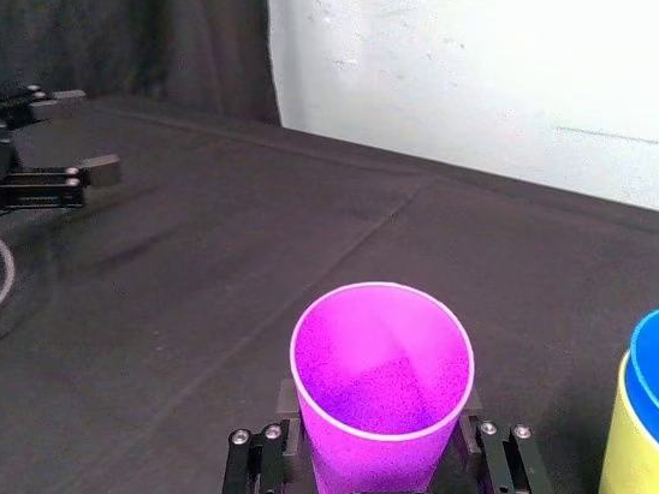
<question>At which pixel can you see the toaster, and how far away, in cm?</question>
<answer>Not in frame</answer>
